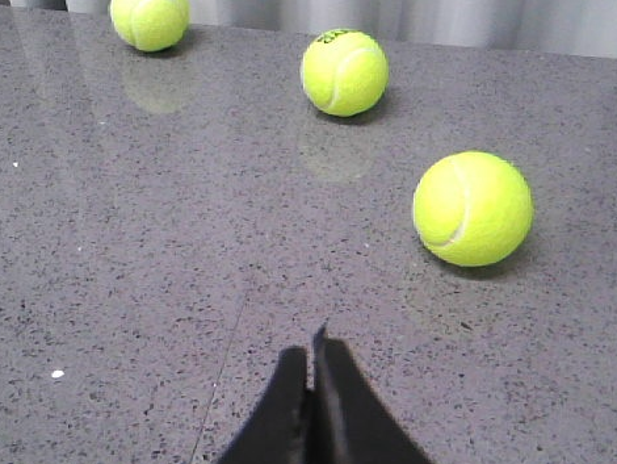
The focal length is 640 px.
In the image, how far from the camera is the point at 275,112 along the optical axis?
1.721 ft

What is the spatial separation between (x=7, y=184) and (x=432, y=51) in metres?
0.396

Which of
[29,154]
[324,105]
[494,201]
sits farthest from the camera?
[324,105]

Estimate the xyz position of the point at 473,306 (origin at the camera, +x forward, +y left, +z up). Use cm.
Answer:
(36.5, -9.2, -4.2)

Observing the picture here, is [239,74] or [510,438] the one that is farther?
[239,74]

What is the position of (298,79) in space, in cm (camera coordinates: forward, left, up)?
(56.9, 0.9, 13.5)

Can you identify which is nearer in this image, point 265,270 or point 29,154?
point 265,270

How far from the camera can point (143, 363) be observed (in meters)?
0.329

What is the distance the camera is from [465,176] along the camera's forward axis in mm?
359

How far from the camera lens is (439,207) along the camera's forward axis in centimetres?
36.3

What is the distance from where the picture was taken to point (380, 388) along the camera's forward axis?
12.67 inches

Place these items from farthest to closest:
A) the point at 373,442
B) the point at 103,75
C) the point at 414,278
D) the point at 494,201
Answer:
1. the point at 103,75
2. the point at 414,278
3. the point at 494,201
4. the point at 373,442

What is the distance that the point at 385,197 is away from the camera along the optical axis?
1.446ft

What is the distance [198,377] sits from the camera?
12.73 inches

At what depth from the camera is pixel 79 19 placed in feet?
2.142

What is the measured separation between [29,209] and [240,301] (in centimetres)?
16.3

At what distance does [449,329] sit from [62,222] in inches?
9.71

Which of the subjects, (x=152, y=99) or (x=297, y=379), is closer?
(x=297, y=379)

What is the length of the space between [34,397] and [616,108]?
487mm

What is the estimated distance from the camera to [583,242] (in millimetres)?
411

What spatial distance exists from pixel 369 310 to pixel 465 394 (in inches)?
2.71

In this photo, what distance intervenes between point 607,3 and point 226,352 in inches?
19.69

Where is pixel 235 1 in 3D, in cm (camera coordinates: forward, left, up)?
(63.9, 7.2, 22.9)
